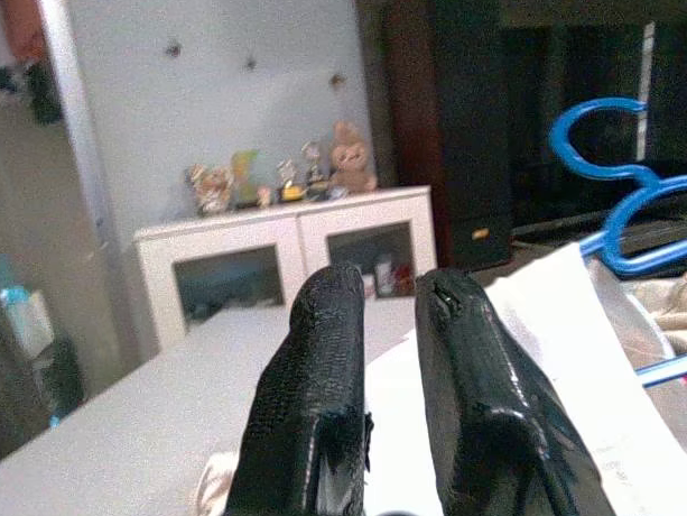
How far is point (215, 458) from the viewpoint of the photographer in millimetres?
352

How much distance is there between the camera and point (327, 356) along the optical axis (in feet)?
0.221

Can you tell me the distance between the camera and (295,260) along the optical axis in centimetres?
111.0

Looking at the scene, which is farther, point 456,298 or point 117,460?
point 117,460

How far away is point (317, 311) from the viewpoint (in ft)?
0.251

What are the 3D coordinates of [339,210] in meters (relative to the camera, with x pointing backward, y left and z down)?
(-1.130, 0.010, -0.118)

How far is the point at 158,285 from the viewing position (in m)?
1.014

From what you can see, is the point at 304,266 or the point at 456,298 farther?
the point at 304,266

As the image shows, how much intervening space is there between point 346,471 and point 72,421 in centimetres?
61.8

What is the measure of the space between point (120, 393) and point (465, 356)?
0.664 m

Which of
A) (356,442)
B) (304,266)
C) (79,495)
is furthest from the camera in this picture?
(304,266)

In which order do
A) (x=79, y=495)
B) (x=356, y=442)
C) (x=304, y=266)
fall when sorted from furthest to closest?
1. (x=304, y=266)
2. (x=79, y=495)
3. (x=356, y=442)

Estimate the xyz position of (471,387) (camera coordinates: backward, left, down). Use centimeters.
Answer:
(-6.1, -1.7, 1.8)

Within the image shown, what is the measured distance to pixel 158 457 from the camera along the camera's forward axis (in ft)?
1.462

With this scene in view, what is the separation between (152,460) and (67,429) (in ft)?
0.564

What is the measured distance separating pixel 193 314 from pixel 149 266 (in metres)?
0.151

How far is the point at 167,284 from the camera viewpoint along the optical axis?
1021 millimetres

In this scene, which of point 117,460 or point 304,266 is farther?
point 304,266

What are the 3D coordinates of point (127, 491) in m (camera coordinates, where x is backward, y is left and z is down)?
(-0.396, 0.188, 0.203)

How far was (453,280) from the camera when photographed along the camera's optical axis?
0.274ft

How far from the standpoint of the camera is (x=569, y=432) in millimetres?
61

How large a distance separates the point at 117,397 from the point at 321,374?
2.114 ft

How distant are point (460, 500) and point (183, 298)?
1.059 meters
